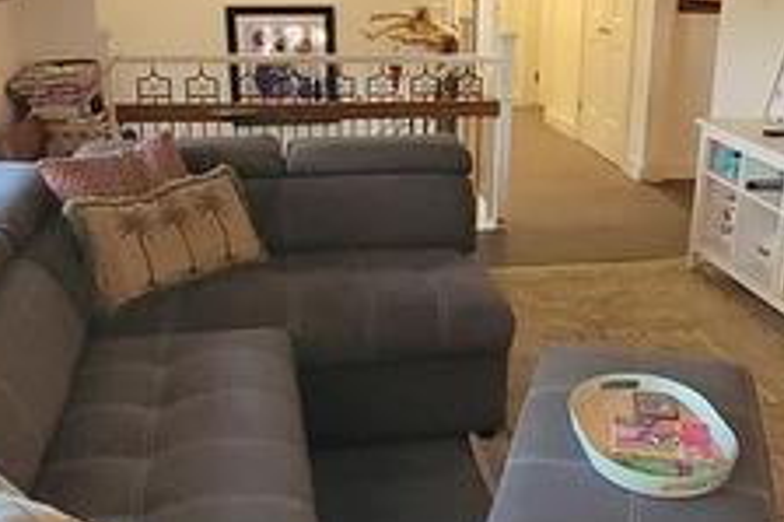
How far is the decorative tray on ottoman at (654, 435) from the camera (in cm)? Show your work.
Endpoints: (574, 435), (737, 435)
Actual span ≈ 35.4 cm
Span in pixels = 737 - 574 = 163 px
Focal length ≈ 900 px
Distance = focal length · actual span / span in pixels = 900 · 35.4 / 163 = 195.5 cm
